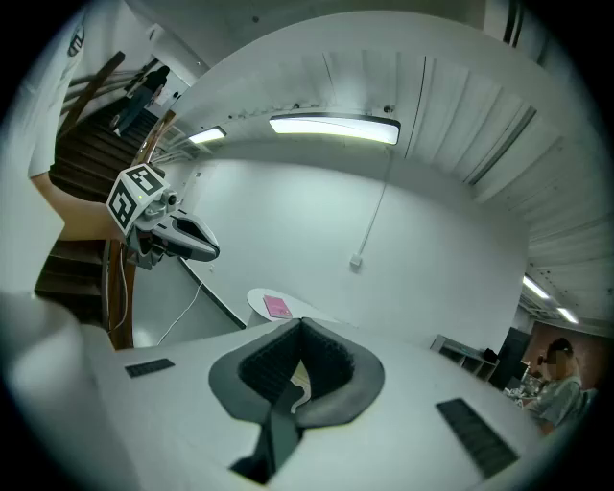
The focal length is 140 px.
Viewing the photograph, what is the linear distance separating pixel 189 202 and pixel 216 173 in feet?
2.943

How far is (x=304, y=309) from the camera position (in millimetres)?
1181

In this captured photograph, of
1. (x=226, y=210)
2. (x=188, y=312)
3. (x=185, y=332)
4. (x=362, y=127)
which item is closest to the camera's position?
(x=362, y=127)

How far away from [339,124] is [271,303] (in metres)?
1.423

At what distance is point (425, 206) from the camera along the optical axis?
3.627ft

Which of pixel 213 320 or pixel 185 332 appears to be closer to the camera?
pixel 185 332

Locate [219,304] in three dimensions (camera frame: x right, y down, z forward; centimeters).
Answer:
(-118.2, 78.7, 171.4)

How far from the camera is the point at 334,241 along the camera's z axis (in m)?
1.350

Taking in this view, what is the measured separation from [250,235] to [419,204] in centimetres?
184.9

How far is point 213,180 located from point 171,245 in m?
2.822

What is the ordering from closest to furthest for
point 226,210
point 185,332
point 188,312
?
point 185,332, point 188,312, point 226,210

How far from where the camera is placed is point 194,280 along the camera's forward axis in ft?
6.443

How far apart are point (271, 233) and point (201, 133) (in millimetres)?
1980

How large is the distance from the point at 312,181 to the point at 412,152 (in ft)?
3.647

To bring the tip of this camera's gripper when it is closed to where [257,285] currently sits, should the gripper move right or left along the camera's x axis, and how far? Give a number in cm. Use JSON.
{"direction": "left", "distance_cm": 54.4}

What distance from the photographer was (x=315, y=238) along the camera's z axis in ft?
4.648

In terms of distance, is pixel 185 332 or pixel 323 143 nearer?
pixel 185 332

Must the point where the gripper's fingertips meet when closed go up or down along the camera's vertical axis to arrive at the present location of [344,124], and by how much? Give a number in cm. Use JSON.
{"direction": "up", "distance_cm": 96.2}

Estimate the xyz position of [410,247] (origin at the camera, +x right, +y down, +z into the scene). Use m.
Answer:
(0.908, 0.012, 1.111)

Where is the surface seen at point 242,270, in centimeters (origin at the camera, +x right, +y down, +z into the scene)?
(-78.1, 29.7, 166.3)

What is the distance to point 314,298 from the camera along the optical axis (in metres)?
1.327

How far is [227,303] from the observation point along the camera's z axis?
5.498 ft

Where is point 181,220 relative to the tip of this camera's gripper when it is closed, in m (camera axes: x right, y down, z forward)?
(-0.220, -0.101, 0.107)

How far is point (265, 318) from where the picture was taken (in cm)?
80.8

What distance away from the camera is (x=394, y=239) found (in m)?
1.168

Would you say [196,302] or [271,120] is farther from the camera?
[196,302]

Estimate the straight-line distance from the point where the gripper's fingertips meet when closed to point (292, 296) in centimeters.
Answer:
136.4
